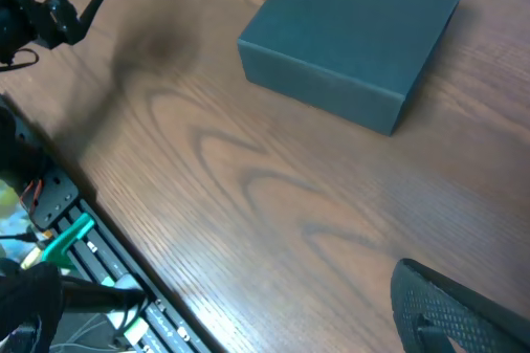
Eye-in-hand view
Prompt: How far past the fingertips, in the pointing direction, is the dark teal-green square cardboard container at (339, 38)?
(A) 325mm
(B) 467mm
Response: A

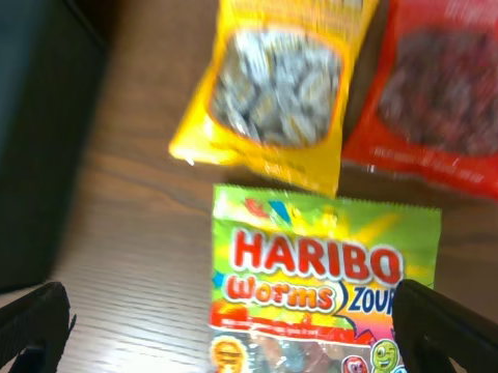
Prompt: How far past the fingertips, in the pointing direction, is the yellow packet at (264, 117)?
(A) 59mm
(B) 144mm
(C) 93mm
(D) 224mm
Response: B

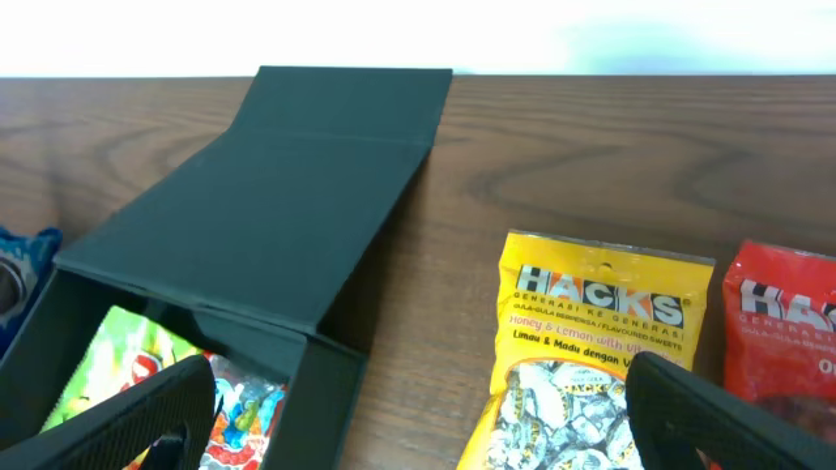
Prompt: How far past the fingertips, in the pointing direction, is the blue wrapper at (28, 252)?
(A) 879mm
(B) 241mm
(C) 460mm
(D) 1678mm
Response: B

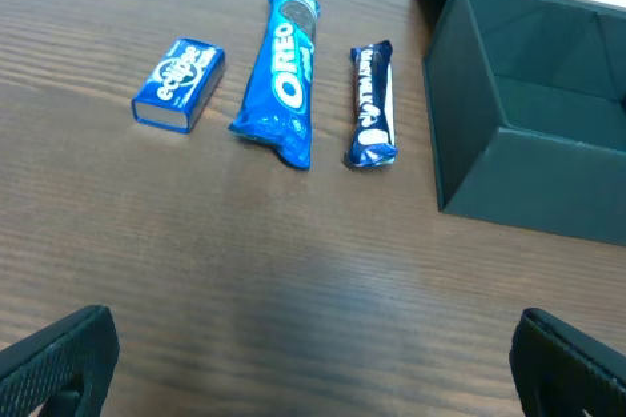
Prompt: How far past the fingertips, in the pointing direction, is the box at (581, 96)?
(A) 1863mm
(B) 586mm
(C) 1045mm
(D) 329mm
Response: D

